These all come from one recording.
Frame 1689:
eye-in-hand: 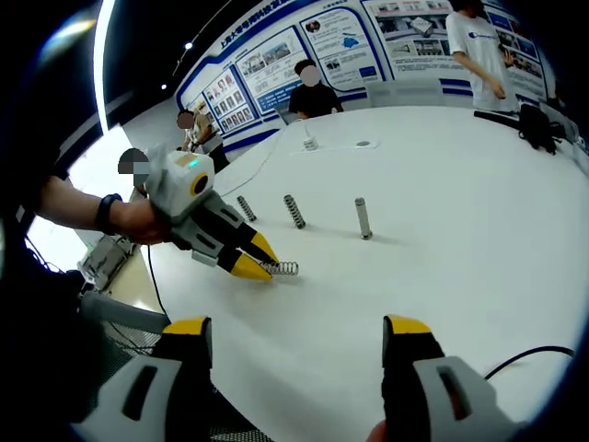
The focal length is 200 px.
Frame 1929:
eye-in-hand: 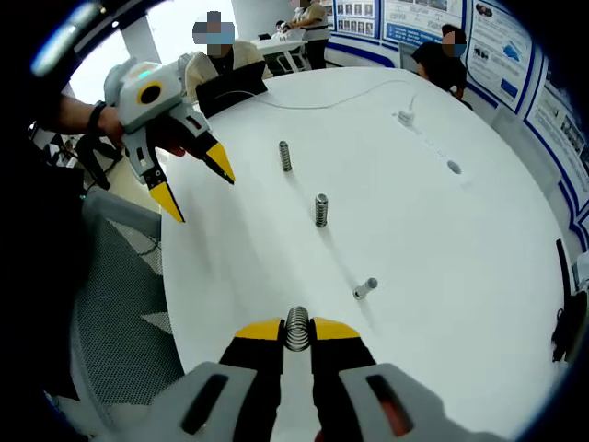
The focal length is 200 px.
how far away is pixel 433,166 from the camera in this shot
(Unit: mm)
309

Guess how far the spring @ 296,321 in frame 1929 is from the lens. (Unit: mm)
113

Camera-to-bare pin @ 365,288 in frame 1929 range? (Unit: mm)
175

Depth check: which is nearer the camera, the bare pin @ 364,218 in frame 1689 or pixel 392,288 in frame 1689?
pixel 392,288 in frame 1689

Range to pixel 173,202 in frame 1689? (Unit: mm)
161

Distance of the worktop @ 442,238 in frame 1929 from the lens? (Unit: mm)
238

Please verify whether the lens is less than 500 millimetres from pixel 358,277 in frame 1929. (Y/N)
Y

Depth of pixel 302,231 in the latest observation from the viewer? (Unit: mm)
266

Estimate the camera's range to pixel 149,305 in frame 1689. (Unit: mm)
1552

